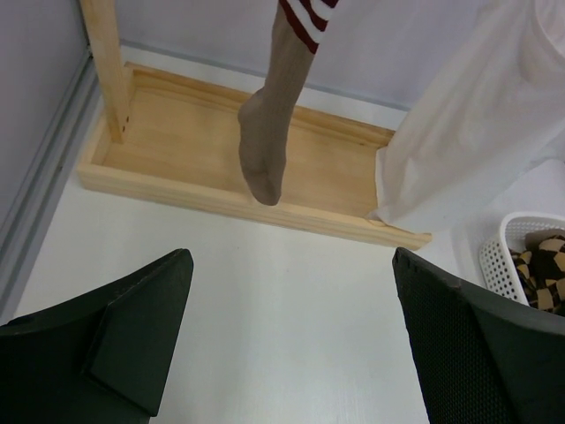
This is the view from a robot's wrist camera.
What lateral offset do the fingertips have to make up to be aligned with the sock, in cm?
0.9 centimetres right
